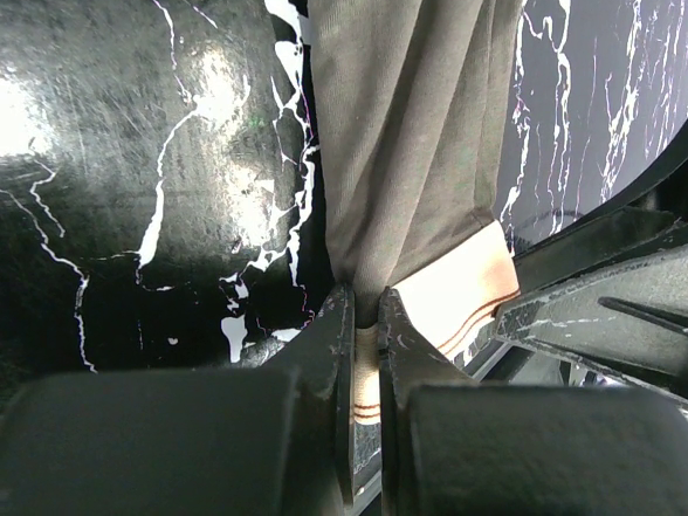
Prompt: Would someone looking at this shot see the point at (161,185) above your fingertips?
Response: yes

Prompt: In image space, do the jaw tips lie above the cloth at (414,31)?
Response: no

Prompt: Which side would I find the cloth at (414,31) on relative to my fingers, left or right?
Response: right

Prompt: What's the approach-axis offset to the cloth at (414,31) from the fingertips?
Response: 5.4 cm

